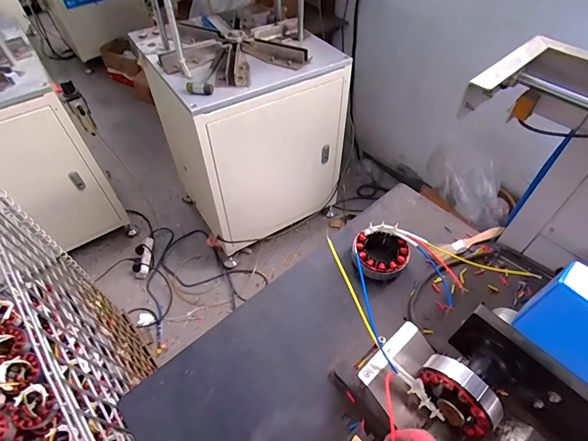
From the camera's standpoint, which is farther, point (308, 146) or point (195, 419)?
point (308, 146)

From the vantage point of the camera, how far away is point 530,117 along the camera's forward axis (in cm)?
44.0

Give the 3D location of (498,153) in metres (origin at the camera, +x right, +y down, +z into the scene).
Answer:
(0.654, -0.214, 1.155)

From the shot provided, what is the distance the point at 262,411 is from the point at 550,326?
37.8 centimetres

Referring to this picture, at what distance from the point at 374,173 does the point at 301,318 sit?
130.3 centimetres

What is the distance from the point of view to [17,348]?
86.7 centimetres

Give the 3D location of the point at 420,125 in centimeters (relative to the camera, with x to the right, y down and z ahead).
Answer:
(55.3, -41.4, 157.6)

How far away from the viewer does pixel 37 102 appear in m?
1.057

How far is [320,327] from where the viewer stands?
0.533 m

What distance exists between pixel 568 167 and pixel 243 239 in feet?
3.530

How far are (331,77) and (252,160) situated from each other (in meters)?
0.365

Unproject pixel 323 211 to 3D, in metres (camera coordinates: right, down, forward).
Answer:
(0.132, -0.040, 1.609)

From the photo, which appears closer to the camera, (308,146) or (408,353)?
(408,353)

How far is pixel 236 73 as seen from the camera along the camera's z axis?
101.6 centimetres

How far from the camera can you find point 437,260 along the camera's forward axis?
1.881ft

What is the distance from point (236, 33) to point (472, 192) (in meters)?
0.941

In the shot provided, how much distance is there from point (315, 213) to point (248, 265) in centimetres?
35.7

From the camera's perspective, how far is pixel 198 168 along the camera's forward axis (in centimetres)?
147.9

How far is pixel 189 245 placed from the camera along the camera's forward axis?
1586 millimetres

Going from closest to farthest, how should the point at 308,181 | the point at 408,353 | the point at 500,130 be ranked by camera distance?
1. the point at 408,353
2. the point at 500,130
3. the point at 308,181

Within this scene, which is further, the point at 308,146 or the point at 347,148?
the point at 347,148

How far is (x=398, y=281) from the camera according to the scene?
570 millimetres

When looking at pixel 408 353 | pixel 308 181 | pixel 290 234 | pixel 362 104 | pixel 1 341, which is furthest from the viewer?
pixel 362 104
